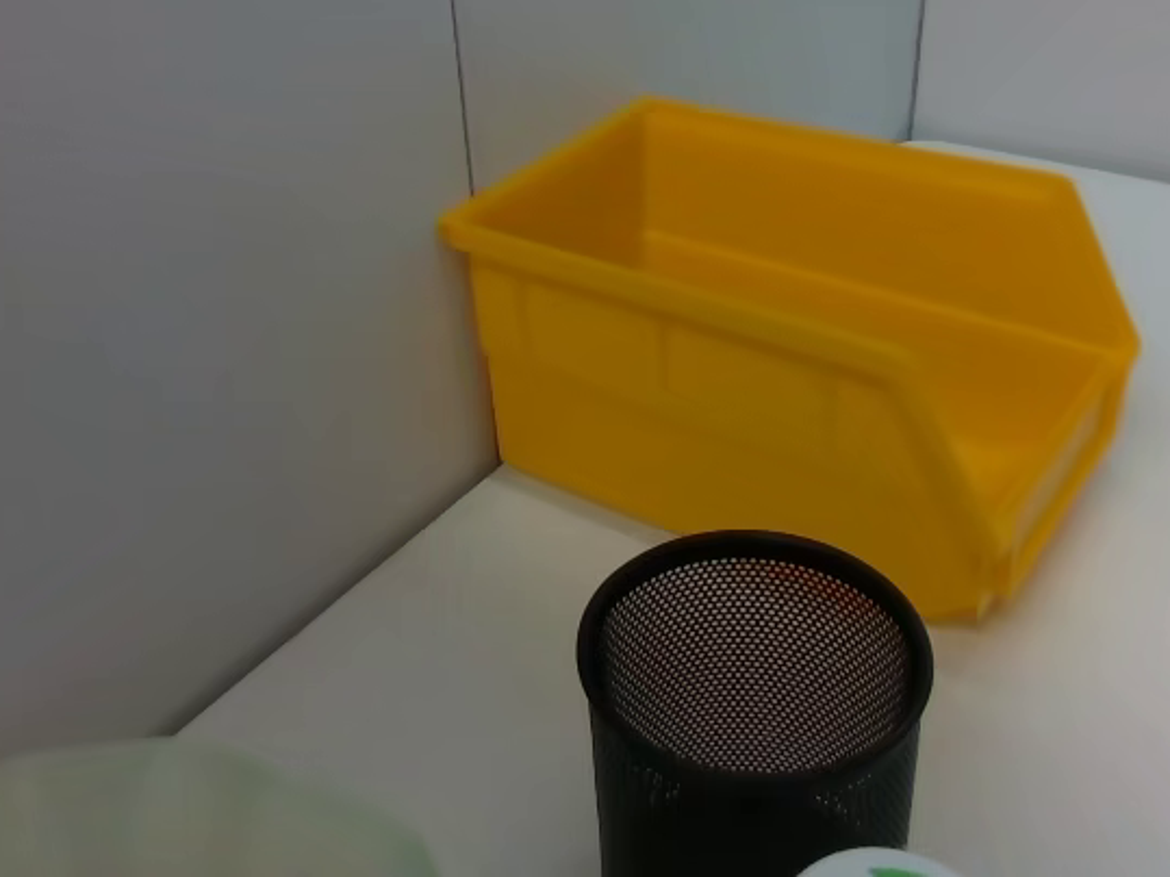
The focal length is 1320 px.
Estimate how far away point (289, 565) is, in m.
0.467
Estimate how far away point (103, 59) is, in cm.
35.1
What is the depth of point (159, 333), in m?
0.392
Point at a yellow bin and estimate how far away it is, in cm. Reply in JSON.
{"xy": [860, 346], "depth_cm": 39.3}
